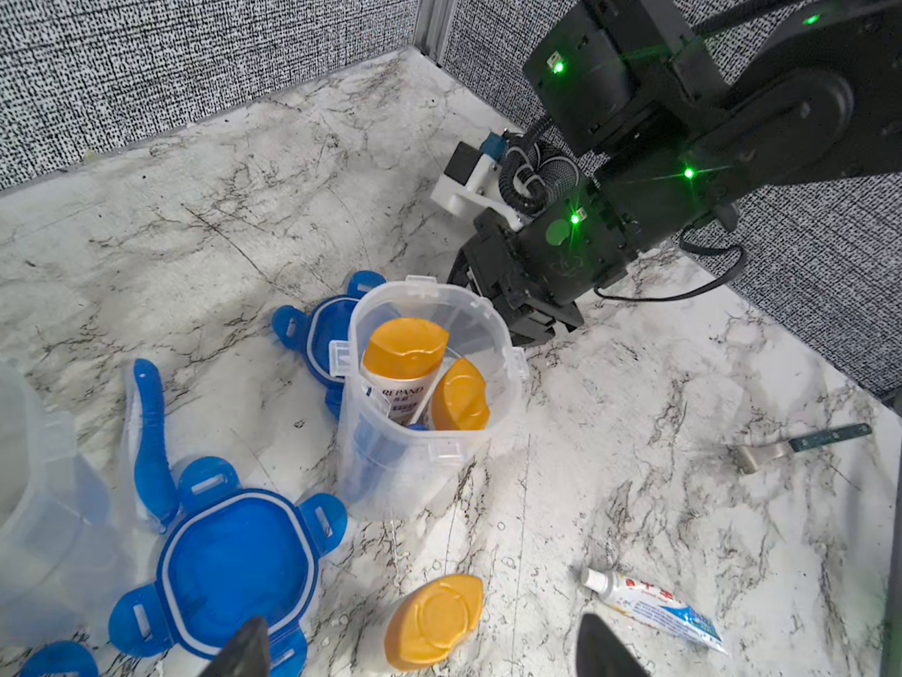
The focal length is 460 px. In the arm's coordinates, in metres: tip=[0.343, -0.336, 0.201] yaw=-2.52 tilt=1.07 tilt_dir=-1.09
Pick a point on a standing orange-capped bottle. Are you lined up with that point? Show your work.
Standing orange-capped bottle: pixel (434, 619)
Going straight down, the gripper lands at: (327, 673)
Offset right in the picture ≈ 0.027 m
Offset up in the picture ≈ 0.012 m
Picture right, in the arm's axes = (cos(yaw), sin(yaw)) = (cos(-2.52), sin(-2.52)) = (-0.813, -0.582)
Picture up, in the arm's axes = (-sin(yaw), cos(yaw)) = (0.582, -0.813)
Move = offset right × picture right + offset up × picture up = 0.027 × (-0.813, -0.582) + 0.012 × (0.582, -0.813) = (-0.015, -0.025) m
Goal = tip + move = (0.343, -0.336) + (-0.015, -0.025) = (0.328, -0.361) m
Distance to move = √((-0.015)² + (-0.025)²) = 0.029 m
Lined up (within 0.02 m)? 0.029 ≥ 0.02, so no
